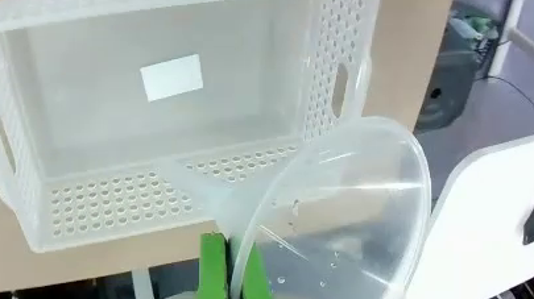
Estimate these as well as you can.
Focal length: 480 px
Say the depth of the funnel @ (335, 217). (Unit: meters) Approximately 0.177 meters
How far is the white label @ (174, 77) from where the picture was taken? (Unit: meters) Approximately 0.406 meters
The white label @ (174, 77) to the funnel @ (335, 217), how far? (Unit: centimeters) Approximately 25.7 centimeters
